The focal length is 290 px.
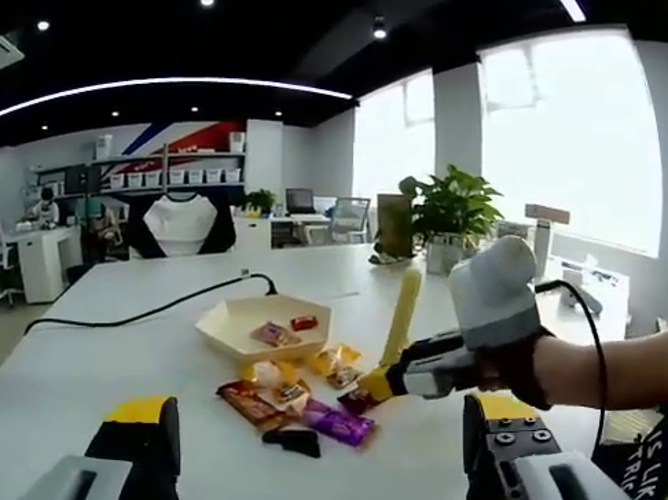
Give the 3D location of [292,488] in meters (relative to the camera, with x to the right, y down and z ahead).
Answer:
(-0.031, 0.181, 0.163)

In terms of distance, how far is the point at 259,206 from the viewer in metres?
3.176

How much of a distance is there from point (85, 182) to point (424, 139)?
161.24 inches

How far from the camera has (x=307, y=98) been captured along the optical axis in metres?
4.476

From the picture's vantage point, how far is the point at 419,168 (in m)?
3.151

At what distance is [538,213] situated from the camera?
142.2 centimetres

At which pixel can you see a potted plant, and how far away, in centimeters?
[450, 213], 87.6 centimeters

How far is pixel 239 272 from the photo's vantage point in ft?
2.611

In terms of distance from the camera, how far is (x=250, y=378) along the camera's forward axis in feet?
0.926

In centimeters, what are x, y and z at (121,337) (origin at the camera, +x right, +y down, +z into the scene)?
(-34.4, 13.5, 36.0)

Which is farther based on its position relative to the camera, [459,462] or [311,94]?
[311,94]

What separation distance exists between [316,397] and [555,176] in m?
2.458

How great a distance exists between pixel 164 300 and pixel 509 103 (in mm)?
2861

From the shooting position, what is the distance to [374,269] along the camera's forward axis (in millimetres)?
904

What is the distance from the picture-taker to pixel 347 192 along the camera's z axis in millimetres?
4483

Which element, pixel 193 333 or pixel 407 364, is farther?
pixel 193 333

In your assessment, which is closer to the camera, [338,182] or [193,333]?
[193,333]

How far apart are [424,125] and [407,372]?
3.347 m
